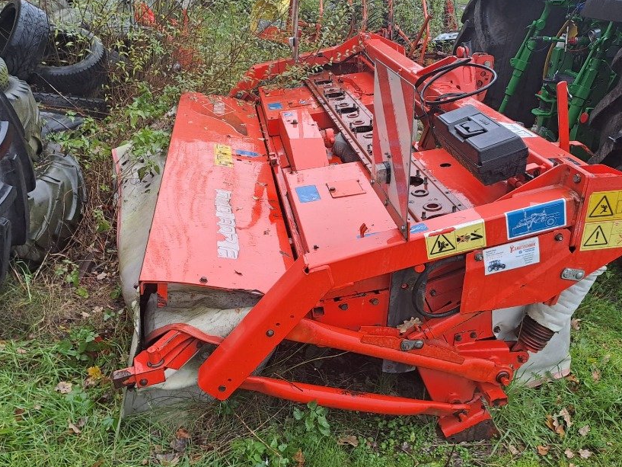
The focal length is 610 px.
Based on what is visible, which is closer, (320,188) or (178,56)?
(320,188)

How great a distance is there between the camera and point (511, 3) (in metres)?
3.46

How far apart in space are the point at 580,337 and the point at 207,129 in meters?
1.88

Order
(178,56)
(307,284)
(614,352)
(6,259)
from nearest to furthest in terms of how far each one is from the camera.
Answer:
(307,284) < (6,259) < (614,352) < (178,56)

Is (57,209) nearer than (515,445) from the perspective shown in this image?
No

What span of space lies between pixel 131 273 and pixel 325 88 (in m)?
1.82

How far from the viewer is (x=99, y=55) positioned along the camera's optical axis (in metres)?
3.76

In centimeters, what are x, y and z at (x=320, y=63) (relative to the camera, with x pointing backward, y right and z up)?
(-372, 5, 104)

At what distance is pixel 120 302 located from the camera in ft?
8.12

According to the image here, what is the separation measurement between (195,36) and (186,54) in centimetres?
14

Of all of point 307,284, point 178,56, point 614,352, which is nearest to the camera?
point 307,284

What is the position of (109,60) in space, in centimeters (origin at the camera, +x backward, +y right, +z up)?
(-385, -130, 111)

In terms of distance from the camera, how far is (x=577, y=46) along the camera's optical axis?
3.01 meters

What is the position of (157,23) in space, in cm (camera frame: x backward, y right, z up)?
(-398, -102, 139)

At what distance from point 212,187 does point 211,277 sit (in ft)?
2.05

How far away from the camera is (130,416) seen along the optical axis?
1917 mm

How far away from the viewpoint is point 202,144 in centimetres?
270

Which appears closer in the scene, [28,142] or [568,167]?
[568,167]

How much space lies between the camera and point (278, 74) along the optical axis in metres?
3.62

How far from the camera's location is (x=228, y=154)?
2.68m

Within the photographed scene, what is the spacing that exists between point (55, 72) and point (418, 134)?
2184mm

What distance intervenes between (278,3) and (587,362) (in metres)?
4.58

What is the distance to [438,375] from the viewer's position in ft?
6.52
